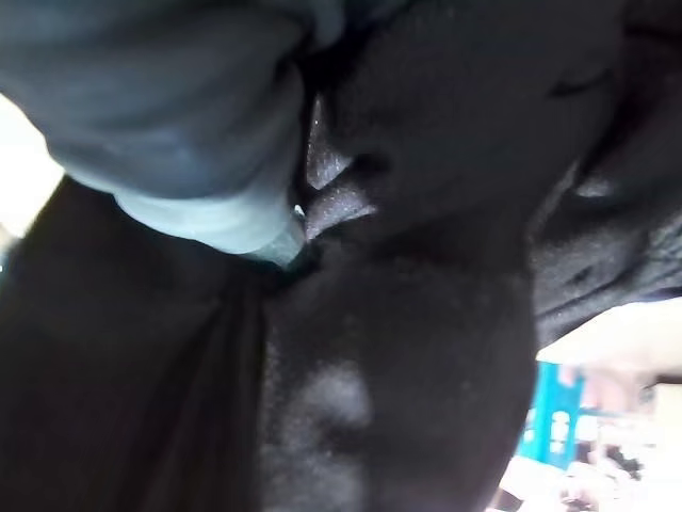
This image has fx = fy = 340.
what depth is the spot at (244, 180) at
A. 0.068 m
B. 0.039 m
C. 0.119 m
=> A.
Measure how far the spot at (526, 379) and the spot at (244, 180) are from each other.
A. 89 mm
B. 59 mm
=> A.
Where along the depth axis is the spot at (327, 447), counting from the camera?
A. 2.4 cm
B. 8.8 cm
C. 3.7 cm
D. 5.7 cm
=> B.
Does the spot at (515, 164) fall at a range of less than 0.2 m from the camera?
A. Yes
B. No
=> A.
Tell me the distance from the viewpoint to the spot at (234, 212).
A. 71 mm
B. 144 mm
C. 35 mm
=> A.
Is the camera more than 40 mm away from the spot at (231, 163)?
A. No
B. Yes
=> B.
